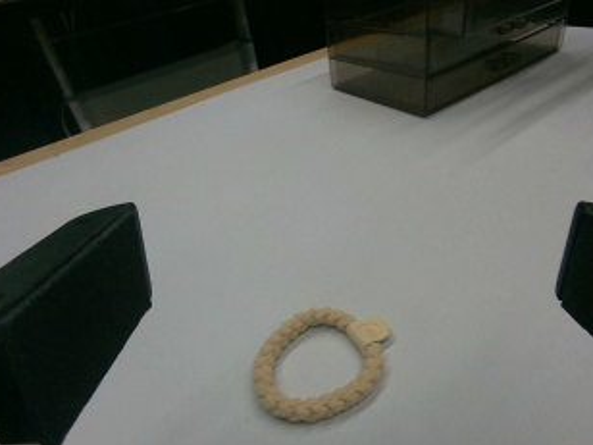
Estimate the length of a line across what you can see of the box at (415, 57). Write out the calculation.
Real span ≈ 23.1 cm
Edges: (330, 57), (540, 57)
Span in the image = 540 - 330 = 210 px
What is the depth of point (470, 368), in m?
0.18
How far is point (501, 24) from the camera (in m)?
0.39
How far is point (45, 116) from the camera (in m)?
1.47
